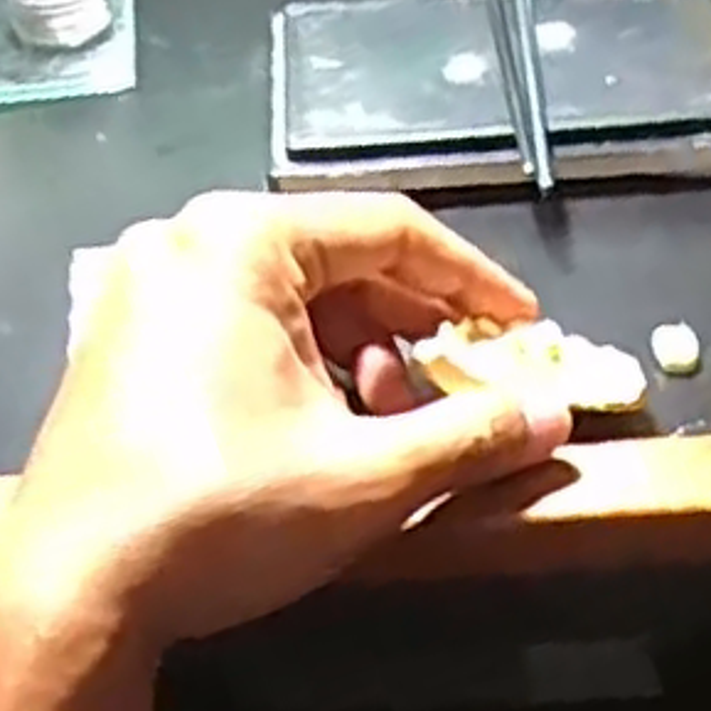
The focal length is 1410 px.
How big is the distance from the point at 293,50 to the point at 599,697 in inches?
11.43

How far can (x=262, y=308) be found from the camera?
301mm

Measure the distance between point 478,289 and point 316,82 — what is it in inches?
4.91

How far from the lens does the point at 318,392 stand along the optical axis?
1.004 feet

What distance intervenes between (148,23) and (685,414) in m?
0.259

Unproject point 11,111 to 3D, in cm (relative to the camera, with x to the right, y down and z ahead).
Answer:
(-11.3, -8.0, 47.5)

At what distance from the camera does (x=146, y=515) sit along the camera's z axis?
0.926 feet

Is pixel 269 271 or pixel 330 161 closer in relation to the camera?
pixel 269 271

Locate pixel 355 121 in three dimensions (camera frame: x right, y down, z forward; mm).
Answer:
(0, -70, 426)

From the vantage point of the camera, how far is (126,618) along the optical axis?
280 mm

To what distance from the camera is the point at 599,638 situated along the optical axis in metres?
0.576

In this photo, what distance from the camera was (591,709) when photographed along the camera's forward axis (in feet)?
1.873

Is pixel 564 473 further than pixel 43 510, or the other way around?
pixel 564 473

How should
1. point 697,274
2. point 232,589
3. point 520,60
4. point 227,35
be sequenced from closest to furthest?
point 232,589
point 697,274
point 520,60
point 227,35

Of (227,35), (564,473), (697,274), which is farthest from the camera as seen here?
(227,35)

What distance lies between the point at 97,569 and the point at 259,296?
0.220 feet

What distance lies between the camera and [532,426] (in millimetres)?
332

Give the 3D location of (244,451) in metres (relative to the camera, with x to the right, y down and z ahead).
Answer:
(-0.023, 0.020, 0.288)

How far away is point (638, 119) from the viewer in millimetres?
421

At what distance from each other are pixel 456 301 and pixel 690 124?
4.72 inches

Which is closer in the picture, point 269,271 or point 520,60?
point 269,271

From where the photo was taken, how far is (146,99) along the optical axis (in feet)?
1.574

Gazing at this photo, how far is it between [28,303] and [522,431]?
15.6cm
